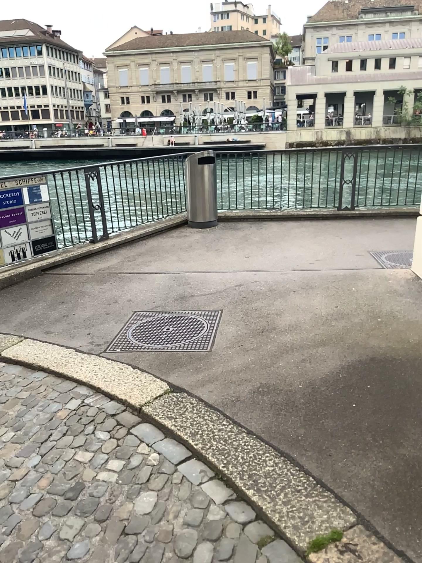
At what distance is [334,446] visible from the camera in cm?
228

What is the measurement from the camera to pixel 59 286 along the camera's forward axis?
193 inches

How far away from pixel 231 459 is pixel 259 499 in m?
0.29

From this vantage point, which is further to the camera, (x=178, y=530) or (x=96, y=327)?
(x=96, y=327)

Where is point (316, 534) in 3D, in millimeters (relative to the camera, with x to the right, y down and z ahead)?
(412, 1003, 1806)

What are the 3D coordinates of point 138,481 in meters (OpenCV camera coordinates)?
(-0.34, 0.97, 2.19)

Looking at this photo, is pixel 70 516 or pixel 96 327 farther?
pixel 96 327

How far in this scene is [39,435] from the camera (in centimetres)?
256

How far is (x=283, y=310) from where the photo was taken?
155 inches

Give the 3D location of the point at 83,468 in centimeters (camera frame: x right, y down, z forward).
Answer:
(-62, 95, 229)

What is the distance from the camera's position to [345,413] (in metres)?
2.52

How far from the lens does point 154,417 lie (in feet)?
8.76

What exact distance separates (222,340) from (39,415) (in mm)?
1364

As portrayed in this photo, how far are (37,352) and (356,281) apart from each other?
2911 millimetres

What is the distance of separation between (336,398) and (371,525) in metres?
0.89

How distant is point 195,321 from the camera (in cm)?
386

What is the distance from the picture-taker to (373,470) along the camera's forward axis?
2.11 meters

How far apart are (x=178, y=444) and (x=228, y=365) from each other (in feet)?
2.64

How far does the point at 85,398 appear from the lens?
9.57ft

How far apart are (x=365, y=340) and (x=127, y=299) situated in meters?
2.21
